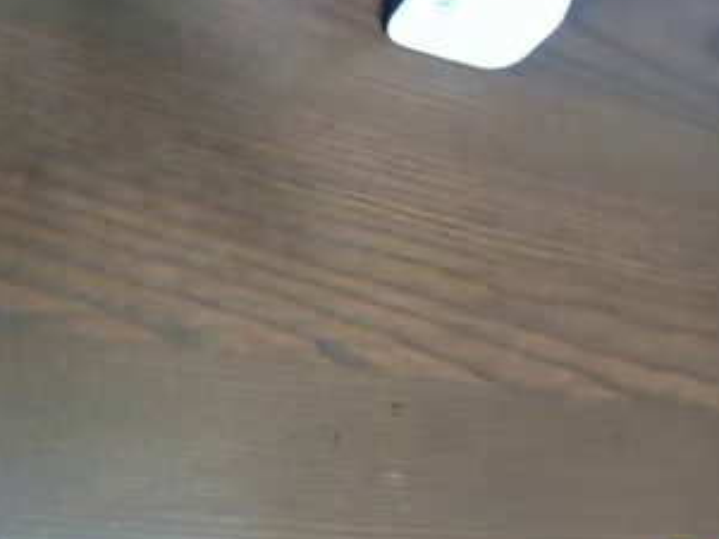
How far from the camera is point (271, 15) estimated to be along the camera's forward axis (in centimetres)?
41.7

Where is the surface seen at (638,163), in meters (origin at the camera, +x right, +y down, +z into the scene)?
(0.176, -0.067, 0.525)

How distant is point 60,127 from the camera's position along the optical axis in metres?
0.35

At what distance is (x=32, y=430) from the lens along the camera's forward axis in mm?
317

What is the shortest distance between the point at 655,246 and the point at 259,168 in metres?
0.27

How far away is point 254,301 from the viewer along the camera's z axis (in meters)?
0.38

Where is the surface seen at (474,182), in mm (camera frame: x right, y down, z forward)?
(63, -49, 459)

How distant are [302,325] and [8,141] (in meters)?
0.16

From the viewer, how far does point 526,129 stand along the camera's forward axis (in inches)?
19.12

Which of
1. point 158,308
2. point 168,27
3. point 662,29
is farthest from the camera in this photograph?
point 662,29

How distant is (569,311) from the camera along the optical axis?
47.4cm

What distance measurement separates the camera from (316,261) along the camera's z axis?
1.313 ft

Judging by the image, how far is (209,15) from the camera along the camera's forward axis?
39.9cm

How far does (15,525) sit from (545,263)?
0.32 meters

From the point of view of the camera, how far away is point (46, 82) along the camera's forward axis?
13.83 inches

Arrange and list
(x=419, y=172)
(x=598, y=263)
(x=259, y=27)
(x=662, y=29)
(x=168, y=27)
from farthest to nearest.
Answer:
(x=662, y=29), (x=598, y=263), (x=419, y=172), (x=259, y=27), (x=168, y=27)

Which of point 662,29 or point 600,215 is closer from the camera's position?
point 600,215

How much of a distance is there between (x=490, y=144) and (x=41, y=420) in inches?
11.60

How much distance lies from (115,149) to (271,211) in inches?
3.24

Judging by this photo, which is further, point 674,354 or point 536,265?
point 674,354

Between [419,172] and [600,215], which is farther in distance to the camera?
[600,215]

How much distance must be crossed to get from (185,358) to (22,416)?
0.08 m

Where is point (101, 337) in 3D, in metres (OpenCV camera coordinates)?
(-0.117, 0.031, 0.340)
